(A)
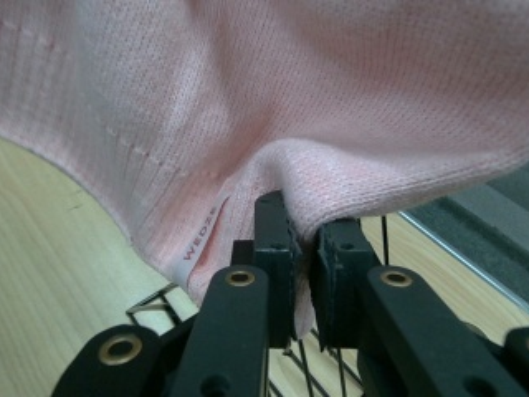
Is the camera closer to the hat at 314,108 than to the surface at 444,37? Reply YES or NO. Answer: NO
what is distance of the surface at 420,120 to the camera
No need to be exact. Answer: 0.09 m
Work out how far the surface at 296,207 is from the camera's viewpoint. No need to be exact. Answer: 0.09 m
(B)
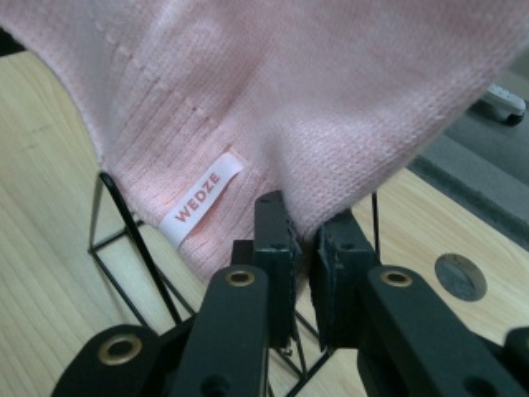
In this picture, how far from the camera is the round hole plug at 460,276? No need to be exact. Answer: 0.33 m
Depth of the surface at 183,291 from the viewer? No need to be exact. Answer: 0.29 m
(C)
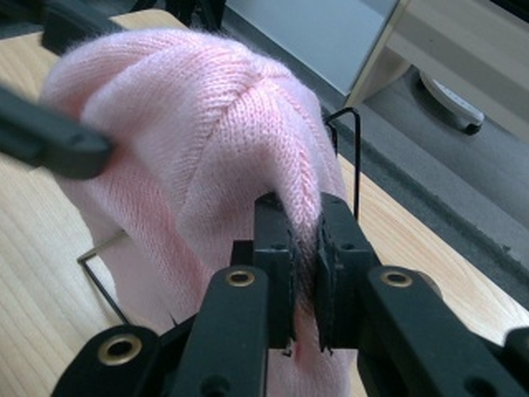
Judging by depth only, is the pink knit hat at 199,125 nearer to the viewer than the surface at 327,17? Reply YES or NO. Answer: YES
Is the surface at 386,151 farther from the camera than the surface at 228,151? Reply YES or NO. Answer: YES
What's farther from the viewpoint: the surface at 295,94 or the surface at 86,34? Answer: The surface at 86,34
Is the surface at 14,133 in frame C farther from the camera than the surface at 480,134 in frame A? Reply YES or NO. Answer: YES
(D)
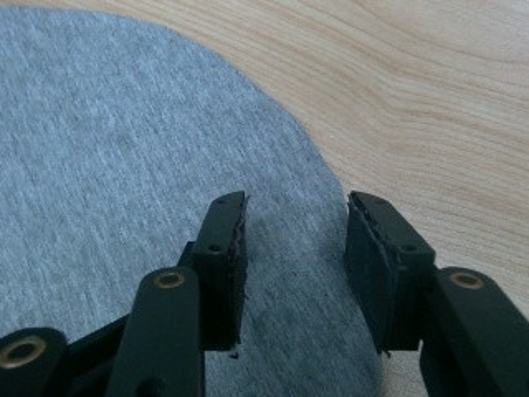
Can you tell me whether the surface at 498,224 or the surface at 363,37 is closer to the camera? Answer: The surface at 498,224
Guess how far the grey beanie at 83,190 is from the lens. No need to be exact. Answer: 0.12 m
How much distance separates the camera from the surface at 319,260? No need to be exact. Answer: 0.09 m
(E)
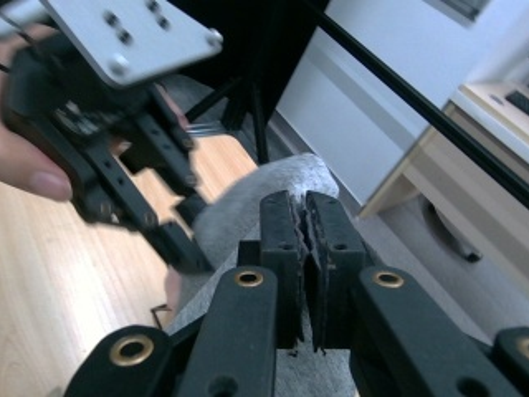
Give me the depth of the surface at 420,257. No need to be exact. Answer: 1.67 m
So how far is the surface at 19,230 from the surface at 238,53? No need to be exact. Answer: 1.40 m
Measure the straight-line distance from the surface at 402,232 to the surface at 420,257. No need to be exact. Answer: 0.15 m
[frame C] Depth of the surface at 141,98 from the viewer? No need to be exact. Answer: 0.12 m
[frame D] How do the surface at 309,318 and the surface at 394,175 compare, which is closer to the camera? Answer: The surface at 309,318
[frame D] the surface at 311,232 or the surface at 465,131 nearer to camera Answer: The surface at 311,232
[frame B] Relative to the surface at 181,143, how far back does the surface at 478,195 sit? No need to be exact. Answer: 1.12 m
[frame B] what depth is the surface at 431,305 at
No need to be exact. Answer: 0.06 m
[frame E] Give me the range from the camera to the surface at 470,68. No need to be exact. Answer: 1.19 m
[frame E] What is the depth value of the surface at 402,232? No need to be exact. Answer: 1.74 m
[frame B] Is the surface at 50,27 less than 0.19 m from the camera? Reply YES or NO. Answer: YES
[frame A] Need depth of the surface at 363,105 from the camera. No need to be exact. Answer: 0.10 m
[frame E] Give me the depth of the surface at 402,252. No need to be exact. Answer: 1.64 m
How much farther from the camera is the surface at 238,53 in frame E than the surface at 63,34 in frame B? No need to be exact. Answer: 1.54 m
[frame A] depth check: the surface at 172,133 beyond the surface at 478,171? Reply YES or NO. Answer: YES
